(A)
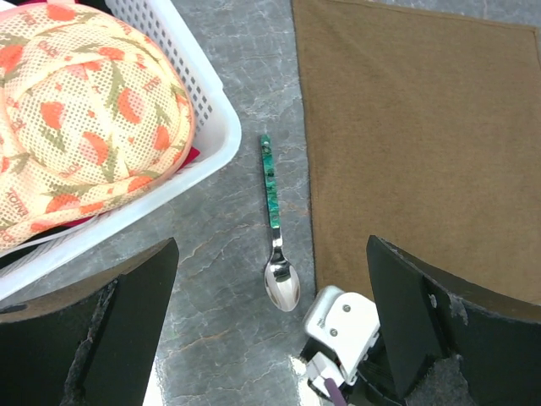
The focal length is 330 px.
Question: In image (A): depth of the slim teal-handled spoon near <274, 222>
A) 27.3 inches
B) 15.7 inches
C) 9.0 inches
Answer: B) 15.7 inches

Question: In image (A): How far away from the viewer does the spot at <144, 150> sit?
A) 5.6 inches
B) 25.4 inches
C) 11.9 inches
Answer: C) 11.9 inches

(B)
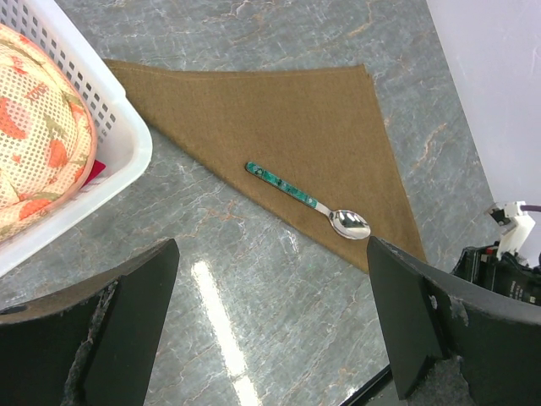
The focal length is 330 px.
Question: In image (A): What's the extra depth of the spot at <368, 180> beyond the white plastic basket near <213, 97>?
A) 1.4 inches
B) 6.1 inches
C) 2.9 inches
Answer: B) 6.1 inches

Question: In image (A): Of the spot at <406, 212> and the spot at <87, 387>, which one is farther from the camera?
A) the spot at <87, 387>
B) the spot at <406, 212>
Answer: B) the spot at <406, 212>

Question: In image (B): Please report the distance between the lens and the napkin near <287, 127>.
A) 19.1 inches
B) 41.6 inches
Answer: A) 19.1 inches

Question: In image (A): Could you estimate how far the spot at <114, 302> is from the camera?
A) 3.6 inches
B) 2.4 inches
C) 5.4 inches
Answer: A) 3.6 inches

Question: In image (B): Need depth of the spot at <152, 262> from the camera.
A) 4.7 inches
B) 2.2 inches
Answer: A) 4.7 inches

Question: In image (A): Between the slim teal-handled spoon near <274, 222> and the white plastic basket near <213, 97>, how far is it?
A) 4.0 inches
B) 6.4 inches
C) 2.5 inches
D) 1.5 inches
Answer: B) 6.4 inches

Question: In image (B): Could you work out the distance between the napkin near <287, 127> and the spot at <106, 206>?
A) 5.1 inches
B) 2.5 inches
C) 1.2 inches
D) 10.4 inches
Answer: D) 10.4 inches

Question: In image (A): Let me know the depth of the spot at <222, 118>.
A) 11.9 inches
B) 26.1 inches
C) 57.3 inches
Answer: A) 11.9 inches

